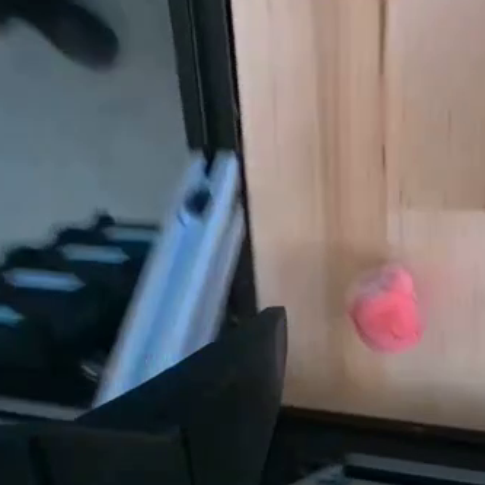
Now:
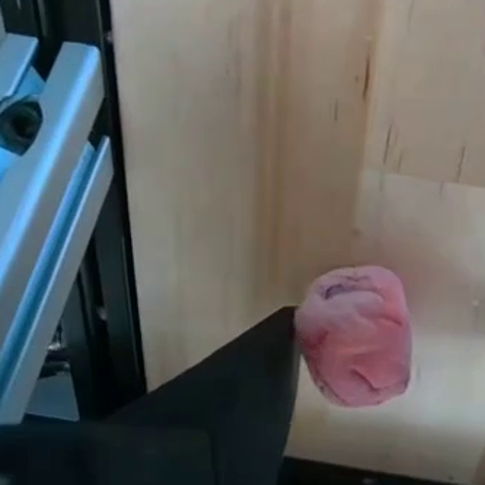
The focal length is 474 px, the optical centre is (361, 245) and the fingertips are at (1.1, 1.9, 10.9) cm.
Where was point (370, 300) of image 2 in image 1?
[389, 281]
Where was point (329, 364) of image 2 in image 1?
[365, 322]
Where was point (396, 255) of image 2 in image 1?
[413, 264]
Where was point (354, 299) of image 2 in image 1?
[379, 282]
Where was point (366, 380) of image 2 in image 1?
[390, 331]
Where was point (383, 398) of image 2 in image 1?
[405, 344]
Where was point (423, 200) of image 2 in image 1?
[427, 225]
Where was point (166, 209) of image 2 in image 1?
[274, 243]
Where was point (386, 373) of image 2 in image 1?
[403, 325]
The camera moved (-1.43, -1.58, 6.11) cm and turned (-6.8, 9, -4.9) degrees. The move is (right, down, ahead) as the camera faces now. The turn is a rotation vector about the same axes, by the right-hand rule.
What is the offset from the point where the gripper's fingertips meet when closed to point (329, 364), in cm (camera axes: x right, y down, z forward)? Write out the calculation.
In image 1: (365, 322)
Lens distortion: small
Corrected for the turn = (365, 322) rotated by (6.8, -9, 4.9) degrees = (286, 262)
Parallax in y = 262 - 364 = -102 px
Pixels from centre = 262 - 245 = 17 px
Depth = (focal length * move down - pixels from centre * move ahead) / parallax = (474 * (-1.58) - 17 * 6.11) / (-102) = (-748.92 - 103.87) / (-102) = -852.79 / (-102) = 8.4 cm
Right of the camera = (x - centre x) * depth / focal length = (329 - 361) * 8.4 / 474 = -0.6 cm
Down from the camera = (y - centre y) * depth / focal length = (364 - 245) * 8.4 / 474 = 2.1 cm
From the fingertips = (right, down, depth) - fingertips = (-0.6, 2.1, 8.4) - (1.1, 1.9, 10.9) = (-1.7, 0.2, -2.5) cm
Between the fingers? yes
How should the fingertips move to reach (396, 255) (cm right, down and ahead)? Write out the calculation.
In image 1: (413, 264)
Lens distortion: small
Corrected for the turn = (413, 264) rotated by (6.8, -9, 4.9) degrees = (339, 209)
Parallax in x = 339 - 396 = -57 px
Pixels from centre = 339 - 361 = -22 px
Depth = (focal length * move right - pixels from centre * move ahead) / parallax = (474 * (-1.43) - (-22) * 6.11) / (-57) = (-677.82 - (-134.42)) / (-57) = -543.4 / (-57) = 9.5 cm
Right of the camera = (x - centre x) * depth / focal length = (396 - 361) * 9.5 / 474 = 0.7 cm
Down from the camera = (y - centre y) * depth / focal length = (255 - 245) * 9.5 / 474 = 0.2 cm
From the fingertips = (right, down, depth) - fingertips = (0.7, 0.2, 9.5) - (1.1, 1.9, 10.9) = (-0.4, -1.7, -1.4) cm
Between the fingers? no
